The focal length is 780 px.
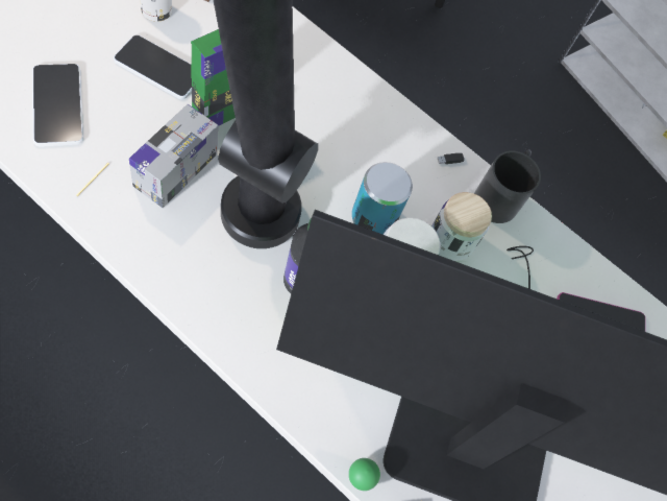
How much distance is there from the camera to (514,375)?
2.772ft

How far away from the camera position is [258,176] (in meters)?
1.030

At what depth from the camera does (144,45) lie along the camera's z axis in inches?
51.64

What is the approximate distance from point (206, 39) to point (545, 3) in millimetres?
1789

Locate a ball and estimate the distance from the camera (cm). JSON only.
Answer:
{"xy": [364, 474], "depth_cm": 102.2}

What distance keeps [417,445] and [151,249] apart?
1.573 feet

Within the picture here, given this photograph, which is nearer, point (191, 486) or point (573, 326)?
point (573, 326)

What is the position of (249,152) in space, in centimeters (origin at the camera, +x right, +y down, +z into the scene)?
(-10.6, -12.3, 98.1)

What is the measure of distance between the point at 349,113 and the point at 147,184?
37.2 centimetres

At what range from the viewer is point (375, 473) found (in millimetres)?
1028

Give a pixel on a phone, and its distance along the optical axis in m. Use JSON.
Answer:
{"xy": [155, 66], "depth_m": 1.297}

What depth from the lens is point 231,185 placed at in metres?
1.189

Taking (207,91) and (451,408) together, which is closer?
(451,408)

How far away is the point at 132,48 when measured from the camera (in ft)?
4.282

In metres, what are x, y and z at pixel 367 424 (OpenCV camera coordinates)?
(0.048, 0.244, 1.095)

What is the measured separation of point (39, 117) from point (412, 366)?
28.32 inches

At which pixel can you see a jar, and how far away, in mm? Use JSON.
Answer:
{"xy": [462, 224], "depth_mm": 1151}

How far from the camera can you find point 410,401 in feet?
3.637

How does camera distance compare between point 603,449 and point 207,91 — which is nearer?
point 603,449

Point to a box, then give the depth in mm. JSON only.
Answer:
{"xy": [174, 156], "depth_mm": 1142}

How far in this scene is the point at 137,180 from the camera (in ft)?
3.843
